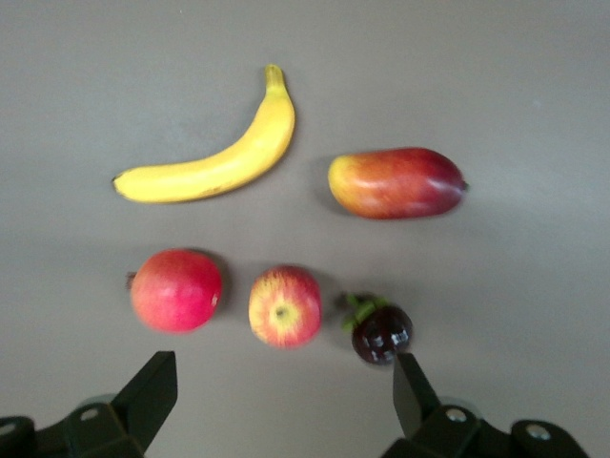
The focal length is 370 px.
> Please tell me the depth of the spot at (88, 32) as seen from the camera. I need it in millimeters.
Approx. 350 mm
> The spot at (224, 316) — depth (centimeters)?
Approx. 39.0 cm
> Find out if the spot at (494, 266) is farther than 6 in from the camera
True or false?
True
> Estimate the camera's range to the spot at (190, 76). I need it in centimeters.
Approx. 35.6 cm
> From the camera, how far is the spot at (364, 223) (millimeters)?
Approx. 374 mm
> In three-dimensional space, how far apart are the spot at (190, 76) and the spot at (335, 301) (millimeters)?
Approx. 266 mm
